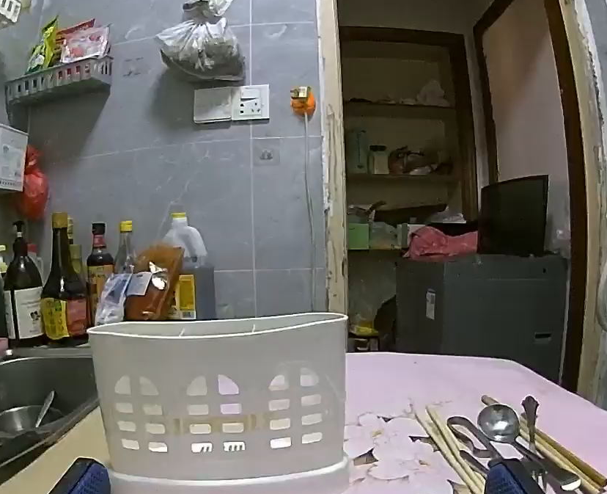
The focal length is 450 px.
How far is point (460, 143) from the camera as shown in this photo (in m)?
2.249

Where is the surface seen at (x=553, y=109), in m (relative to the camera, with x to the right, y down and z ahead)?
(0.925, -0.556, 1.454)

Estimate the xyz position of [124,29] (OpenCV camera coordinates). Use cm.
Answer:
(-44.5, -58.0, 100.2)

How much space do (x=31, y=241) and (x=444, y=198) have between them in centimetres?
196.4

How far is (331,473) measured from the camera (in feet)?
0.970

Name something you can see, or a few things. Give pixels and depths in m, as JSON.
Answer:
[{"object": "white basket", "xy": [221, 409], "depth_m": 0.281}]

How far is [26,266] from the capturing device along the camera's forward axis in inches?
32.05

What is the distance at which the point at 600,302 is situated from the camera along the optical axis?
0.960 meters

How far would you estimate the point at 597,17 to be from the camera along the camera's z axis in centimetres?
99.2

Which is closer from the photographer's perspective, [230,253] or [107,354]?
[107,354]

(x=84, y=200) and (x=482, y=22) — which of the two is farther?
(x=482, y=22)

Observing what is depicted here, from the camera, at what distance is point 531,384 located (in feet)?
1.710

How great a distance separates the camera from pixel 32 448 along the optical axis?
1.042 ft

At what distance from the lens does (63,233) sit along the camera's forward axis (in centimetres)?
81.4

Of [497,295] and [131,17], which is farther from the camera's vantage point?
[497,295]

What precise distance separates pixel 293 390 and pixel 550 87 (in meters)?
1.666

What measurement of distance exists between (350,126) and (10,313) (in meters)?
1.946

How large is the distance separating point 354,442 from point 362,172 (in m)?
2.025
